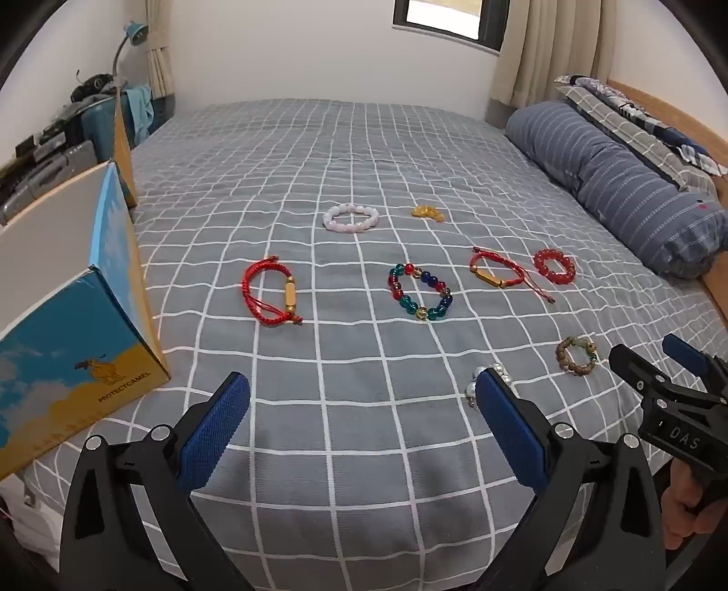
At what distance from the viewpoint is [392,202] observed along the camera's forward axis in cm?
41.3

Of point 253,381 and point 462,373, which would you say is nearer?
point 253,381

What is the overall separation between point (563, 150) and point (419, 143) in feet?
1.580

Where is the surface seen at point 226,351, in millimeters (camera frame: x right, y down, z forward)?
(-106, 41, 197)

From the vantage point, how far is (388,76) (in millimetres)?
896

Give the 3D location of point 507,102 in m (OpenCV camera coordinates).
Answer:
(0.615, -0.837, 0.851)

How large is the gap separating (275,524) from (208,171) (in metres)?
0.616

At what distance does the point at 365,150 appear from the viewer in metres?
0.629

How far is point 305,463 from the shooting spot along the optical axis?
0.491 feet

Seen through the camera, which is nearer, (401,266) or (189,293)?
(189,293)

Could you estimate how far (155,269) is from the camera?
24.8 cm

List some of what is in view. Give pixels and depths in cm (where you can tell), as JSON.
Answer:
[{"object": "red cord bracelet", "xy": [271, 291]}, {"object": "grey checked bed", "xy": [364, 150], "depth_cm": 62.4}, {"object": "pale pink bead bracelet", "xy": [350, 218]}, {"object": "lamp", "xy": [132, 36]}, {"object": "red bead bracelet", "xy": [554, 265]}, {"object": "rolled blue striped quilt", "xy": [614, 181]}]

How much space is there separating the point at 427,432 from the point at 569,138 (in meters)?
0.945

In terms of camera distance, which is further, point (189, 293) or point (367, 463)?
point (189, 293)

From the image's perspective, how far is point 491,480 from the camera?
5.66 inches

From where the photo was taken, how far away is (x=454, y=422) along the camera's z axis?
17.7 centimetres

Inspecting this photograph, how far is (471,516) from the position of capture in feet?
0.415

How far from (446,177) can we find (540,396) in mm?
506
